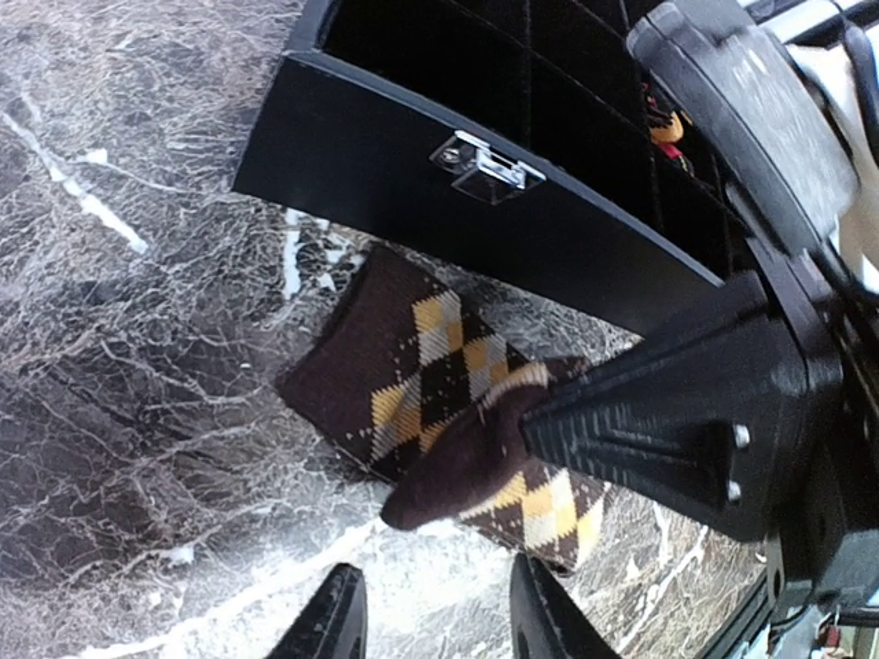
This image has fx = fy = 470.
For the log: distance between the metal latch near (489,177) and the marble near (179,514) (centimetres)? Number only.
14.0
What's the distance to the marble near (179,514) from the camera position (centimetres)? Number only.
13.1
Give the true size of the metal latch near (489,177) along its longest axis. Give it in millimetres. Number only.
25
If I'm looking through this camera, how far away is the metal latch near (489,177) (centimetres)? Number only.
12.1
